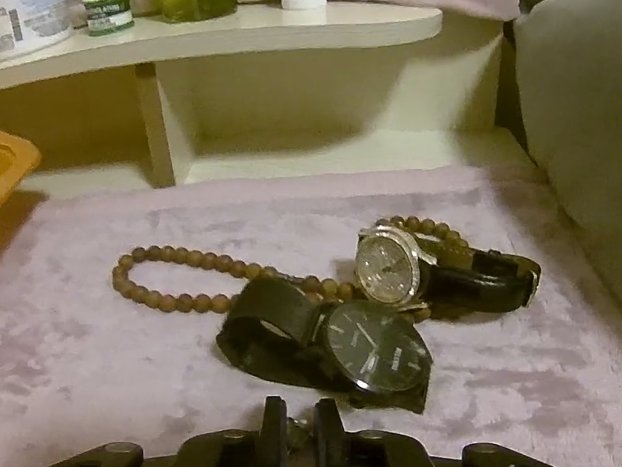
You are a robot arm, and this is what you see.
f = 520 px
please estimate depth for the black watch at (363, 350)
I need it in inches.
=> 7.2 in
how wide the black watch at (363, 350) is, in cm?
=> 3.2 cm
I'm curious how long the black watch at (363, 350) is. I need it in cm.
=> 7.8 cm
